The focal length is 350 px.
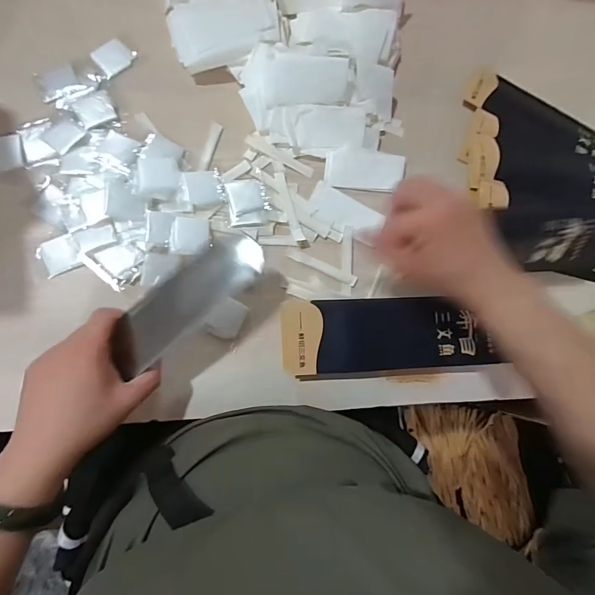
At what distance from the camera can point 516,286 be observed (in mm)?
307

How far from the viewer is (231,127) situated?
41.7cm

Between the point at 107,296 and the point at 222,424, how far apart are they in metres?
0.187

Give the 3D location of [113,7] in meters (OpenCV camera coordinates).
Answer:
(-0.233, -0.366, 0.414)

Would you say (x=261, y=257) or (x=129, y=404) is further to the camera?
(x=261, y=257)

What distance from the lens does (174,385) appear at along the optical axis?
391 mm

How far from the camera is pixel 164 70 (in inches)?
16.25

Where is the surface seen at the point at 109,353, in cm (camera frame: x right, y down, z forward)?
(-17.1, 5.0, 31.8)

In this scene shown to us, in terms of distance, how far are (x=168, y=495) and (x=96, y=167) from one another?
1.118ft

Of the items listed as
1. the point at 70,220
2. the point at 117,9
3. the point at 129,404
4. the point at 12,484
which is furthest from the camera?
the point at 117,9

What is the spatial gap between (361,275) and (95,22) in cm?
46.5

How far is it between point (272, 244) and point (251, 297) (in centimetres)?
6.7

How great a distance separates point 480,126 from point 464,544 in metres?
0.465

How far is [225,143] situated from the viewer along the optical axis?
41.7 cm

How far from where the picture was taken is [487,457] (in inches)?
30.83

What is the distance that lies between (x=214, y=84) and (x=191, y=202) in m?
0.158

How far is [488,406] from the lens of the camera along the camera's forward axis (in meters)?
0.766

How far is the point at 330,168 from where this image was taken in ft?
1.412

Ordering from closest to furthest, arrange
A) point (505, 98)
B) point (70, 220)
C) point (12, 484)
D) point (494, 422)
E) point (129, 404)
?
point (12, 484) < point (129, 404) < point (70, 220) < point (505, 98) < point (494, 422)

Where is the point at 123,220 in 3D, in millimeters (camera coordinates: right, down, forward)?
(-194, -87, 381)

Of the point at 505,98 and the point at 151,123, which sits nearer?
the point at 151,123

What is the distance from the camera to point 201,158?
0.413 metres

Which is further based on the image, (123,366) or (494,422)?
(494,422)
